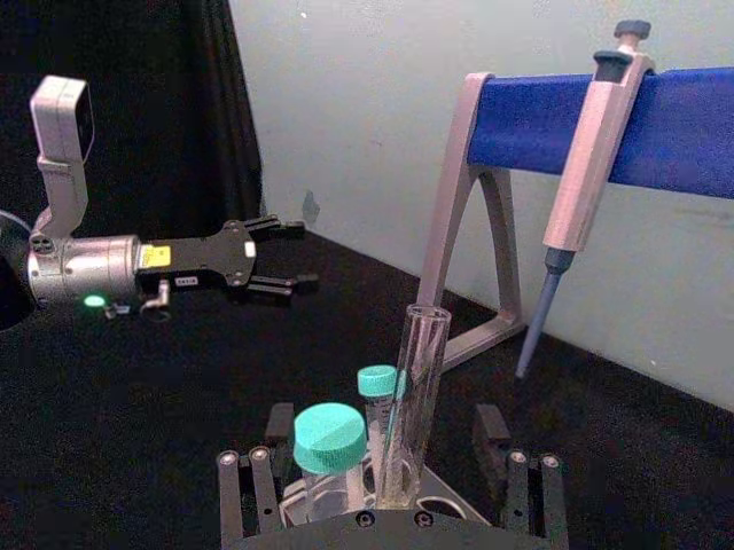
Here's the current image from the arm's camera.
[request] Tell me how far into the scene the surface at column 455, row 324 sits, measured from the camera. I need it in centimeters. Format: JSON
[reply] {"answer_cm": 53.2}
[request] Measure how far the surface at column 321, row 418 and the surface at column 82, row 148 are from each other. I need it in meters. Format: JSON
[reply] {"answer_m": 0.235}
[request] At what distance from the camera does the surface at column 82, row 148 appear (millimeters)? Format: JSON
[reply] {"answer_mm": 291}
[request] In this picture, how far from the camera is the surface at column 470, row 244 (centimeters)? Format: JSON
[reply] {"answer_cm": 57.4}
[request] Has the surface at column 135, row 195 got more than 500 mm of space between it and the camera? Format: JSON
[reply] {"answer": true}
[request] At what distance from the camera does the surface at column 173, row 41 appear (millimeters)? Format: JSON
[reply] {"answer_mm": 865}
